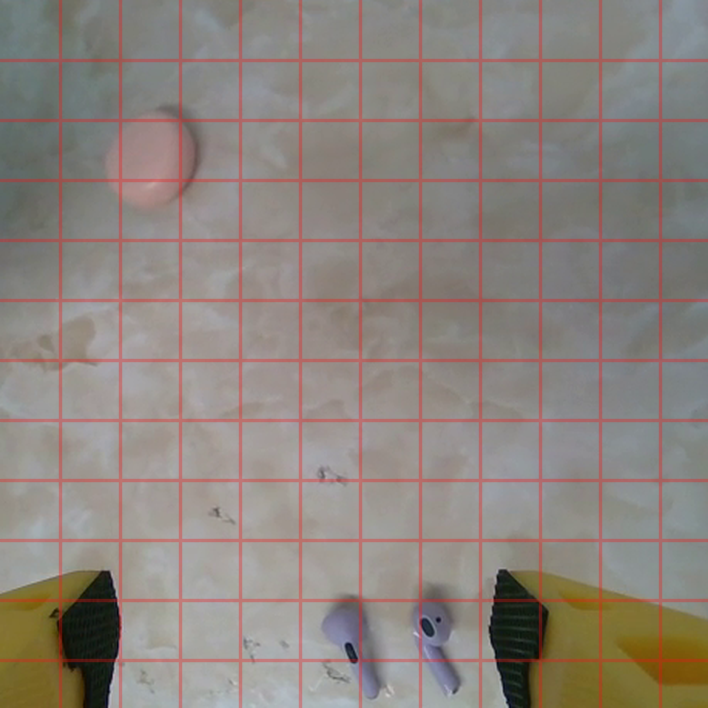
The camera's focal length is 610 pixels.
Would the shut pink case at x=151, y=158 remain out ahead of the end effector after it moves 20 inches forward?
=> No.
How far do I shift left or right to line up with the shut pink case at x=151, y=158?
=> Looks like 2.8 inches left.
